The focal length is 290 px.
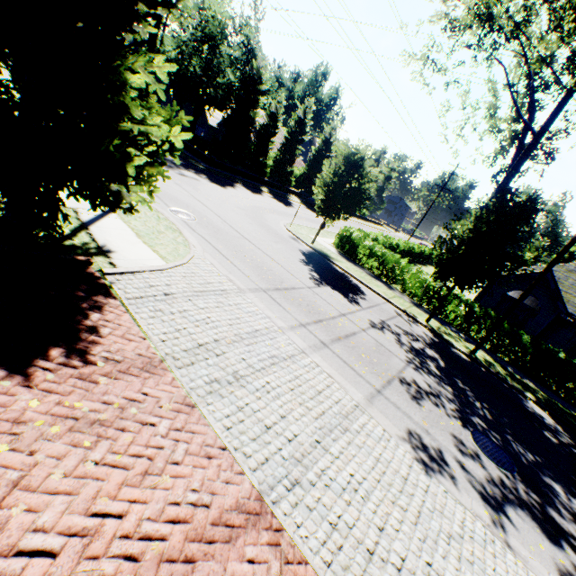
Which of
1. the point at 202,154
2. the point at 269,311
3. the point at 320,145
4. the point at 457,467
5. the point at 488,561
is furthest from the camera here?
the point at 320,145

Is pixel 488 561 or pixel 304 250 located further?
pixel 304 250

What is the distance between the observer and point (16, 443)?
2.94 metres

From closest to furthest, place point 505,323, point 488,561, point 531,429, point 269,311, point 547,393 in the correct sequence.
point 488,561
point 269,311
point 531,429
point 547,393
point 505,323

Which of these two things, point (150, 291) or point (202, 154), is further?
point (202, 154)

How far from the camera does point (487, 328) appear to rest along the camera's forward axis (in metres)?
15.2

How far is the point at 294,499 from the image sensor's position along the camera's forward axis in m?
4.03

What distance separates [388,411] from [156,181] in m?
7.90

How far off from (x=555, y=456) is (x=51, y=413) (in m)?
12.5

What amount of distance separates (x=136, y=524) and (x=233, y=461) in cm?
144

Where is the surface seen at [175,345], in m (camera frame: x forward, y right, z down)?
(5.57, -2.17, 1.10)

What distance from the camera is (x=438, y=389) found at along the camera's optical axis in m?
8.95

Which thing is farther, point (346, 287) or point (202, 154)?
point (202, 154)

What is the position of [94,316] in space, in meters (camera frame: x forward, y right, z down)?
(5.16, -3.46, 0.51)

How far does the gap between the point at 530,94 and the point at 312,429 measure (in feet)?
75.3

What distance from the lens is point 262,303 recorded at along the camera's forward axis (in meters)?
8.55

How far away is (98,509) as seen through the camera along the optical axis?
283 cm

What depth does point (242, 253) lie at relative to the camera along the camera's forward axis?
1152 centimetres

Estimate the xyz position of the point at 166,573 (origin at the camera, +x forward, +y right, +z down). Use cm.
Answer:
(270, -114, 267)

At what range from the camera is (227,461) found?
13.4 feet

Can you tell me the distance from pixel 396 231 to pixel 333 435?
79.9 metres

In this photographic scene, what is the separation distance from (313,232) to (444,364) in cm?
1372

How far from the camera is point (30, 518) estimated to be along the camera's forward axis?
252cm
